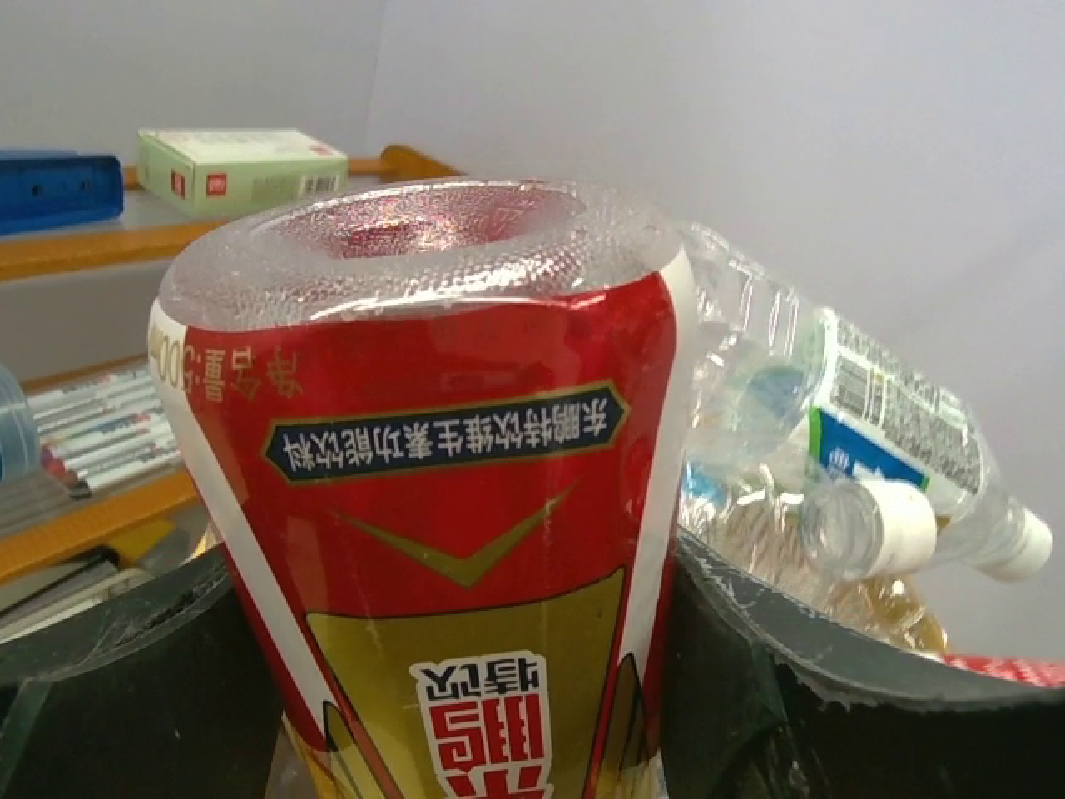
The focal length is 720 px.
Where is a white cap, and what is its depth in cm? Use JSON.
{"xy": [1029, 558], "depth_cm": 27.8}
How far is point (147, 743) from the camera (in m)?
0.076
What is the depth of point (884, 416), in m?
0.240
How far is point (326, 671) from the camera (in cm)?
9.1
